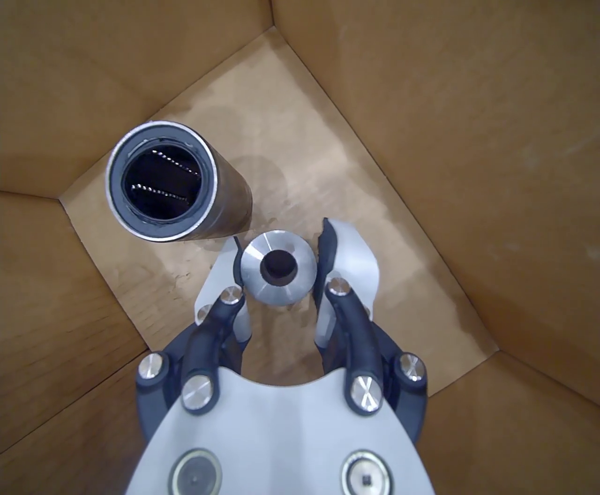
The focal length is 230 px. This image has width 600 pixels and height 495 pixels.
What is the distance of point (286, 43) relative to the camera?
154 millimetres

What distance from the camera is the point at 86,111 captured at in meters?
0.13

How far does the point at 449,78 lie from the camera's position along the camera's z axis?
0.07 metres

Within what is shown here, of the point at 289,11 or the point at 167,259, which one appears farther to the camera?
the point at 167,259

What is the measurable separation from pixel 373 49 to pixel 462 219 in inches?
3.52

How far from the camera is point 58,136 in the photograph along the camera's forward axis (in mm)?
130

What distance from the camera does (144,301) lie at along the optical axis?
0.17 meters

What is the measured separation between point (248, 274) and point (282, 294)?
0.76 inches

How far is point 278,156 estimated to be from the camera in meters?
0.16

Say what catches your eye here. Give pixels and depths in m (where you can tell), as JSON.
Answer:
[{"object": "box walls", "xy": [422, 94], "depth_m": 0.084}, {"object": "smaller silver cylinder", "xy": [278, 269]}, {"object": "dark hollow cylinder", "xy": [161, 181], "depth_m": 0.111}]

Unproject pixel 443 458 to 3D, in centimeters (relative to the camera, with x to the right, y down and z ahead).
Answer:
(8.5, 12.1, 11.0)

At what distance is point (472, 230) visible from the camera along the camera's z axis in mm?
106

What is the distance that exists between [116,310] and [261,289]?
0.447 feet

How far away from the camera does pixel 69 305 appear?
0.13 meters

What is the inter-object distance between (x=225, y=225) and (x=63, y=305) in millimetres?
117

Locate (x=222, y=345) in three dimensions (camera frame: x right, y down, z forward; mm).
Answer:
(-22, 34, 70)

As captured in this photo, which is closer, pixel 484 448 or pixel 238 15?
pixel 484 448

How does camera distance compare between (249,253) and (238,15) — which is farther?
(238,15)
